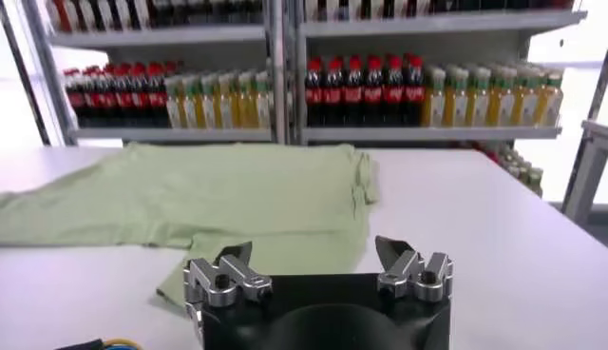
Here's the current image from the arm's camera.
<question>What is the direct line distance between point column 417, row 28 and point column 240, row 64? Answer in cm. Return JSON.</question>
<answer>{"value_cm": 56}</answer>
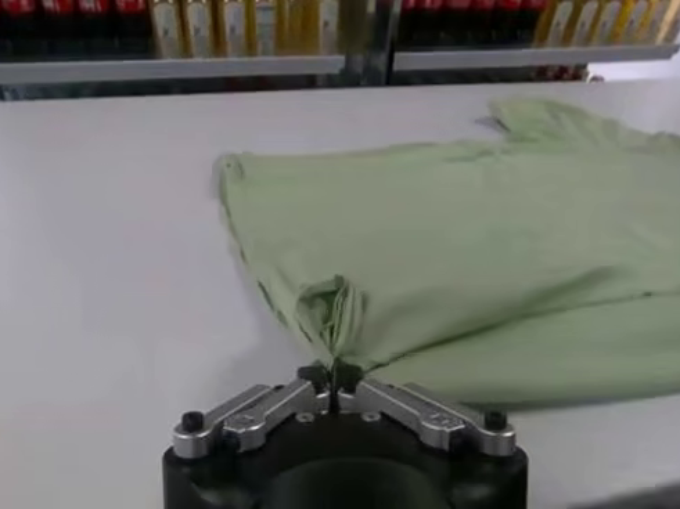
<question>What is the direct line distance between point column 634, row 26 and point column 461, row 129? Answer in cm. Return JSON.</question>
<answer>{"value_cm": 104}</answer>
